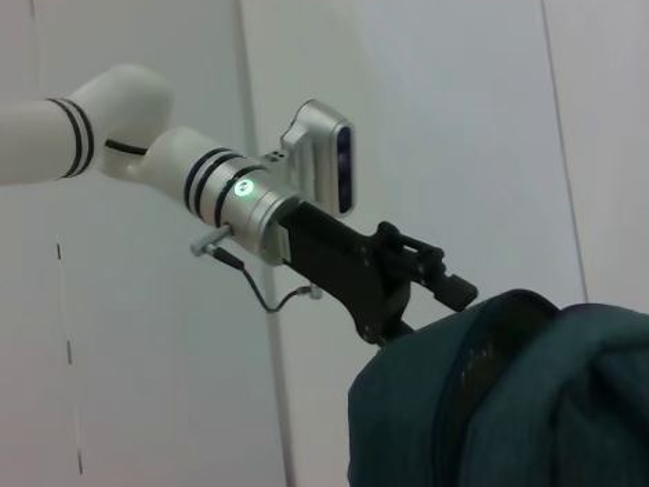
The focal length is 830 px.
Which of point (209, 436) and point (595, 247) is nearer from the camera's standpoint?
point (595, 247)

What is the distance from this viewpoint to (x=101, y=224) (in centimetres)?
141.8

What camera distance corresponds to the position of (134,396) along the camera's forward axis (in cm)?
141.7

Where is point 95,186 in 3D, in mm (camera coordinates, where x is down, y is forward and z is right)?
(-97, 1420, -391)

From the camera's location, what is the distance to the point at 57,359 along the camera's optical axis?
1395 millimetres

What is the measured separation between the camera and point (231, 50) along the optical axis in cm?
149.2

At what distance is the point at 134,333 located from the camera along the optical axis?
4.659ft

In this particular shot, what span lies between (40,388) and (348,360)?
54.3 cm

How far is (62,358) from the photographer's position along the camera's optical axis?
1.396 metres

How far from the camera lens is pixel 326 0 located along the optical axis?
1182mm

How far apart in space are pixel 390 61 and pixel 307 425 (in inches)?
24.88

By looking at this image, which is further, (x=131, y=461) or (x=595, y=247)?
(x=131, y=461)

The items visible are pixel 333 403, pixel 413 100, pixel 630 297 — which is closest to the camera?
pixel 630 297

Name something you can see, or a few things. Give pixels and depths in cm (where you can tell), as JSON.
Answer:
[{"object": "grey panelled wall", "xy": [120, 398], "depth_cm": 141.3}, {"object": "bag", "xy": [564, 439]}]

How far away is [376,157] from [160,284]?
522 mm

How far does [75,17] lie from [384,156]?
67.1 centimetres

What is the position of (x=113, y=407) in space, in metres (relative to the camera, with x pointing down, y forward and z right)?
(0.279, 1.411, -0.357)

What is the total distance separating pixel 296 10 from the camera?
127.3 cm
